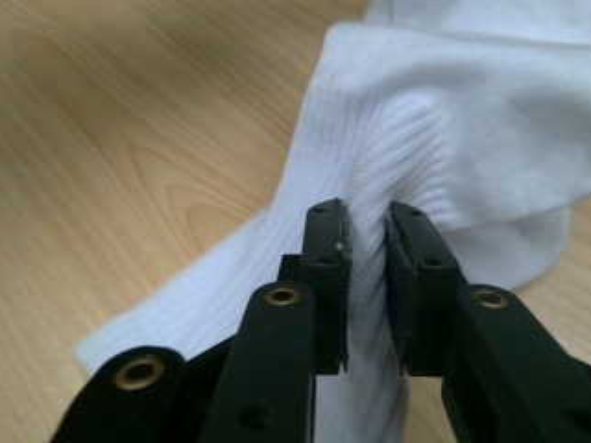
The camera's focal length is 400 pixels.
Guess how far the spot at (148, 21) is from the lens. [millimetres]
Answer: about 224 millimetres
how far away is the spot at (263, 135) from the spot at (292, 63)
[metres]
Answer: about 0.044 metres
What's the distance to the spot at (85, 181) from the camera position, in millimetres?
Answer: about 176 millimetres
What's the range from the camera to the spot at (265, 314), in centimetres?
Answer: about 6.6 centimetres
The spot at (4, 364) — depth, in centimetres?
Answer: about 14.2 centimetres
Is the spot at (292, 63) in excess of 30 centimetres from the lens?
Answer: nope
